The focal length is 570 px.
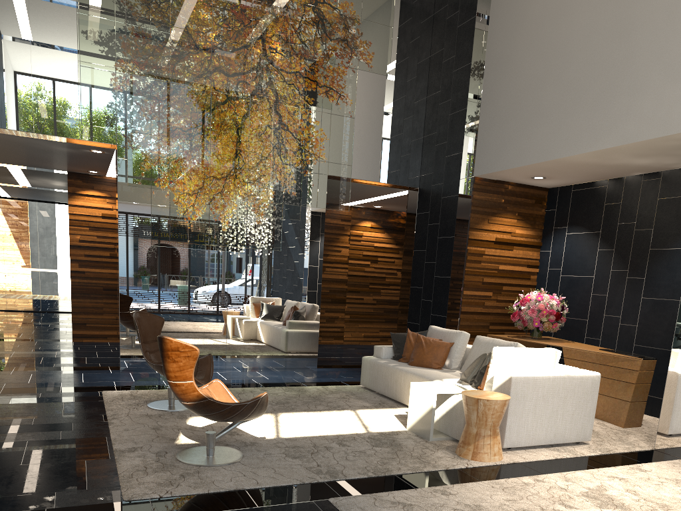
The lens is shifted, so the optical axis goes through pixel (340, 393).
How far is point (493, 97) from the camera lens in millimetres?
7208

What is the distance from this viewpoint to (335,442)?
15.9ft

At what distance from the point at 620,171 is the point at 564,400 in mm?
3404

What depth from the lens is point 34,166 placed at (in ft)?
29.7

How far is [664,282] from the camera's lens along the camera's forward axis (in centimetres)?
656

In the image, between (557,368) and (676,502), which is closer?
(676,502)

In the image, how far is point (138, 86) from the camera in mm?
6190

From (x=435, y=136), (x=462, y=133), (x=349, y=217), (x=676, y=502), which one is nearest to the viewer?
(x=676, y=502)

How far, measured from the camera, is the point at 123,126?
621cm

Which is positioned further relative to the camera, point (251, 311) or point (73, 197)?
point (73, 197)

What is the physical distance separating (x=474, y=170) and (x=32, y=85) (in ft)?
17.8

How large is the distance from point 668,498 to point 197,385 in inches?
161

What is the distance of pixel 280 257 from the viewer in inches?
321

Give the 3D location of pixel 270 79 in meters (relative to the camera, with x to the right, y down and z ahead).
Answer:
(-0.82, -3.68, 6.73)

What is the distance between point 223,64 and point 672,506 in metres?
6.30

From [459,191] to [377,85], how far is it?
2.01 m

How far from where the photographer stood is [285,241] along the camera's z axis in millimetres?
8138

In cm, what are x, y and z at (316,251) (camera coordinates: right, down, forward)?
(-34, -207, 836)

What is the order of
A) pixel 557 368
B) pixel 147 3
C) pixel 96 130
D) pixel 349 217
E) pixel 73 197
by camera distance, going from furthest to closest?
pixel 349 217 → pixel 73 197 → pixel 96 130 → pixel 147 3 → pixel 557 368

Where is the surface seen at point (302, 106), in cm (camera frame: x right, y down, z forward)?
(-46, -347, 695)

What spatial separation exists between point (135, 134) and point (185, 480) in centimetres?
440

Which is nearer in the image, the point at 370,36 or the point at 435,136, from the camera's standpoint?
the point at 370,36

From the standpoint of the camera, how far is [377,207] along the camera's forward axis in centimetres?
1159
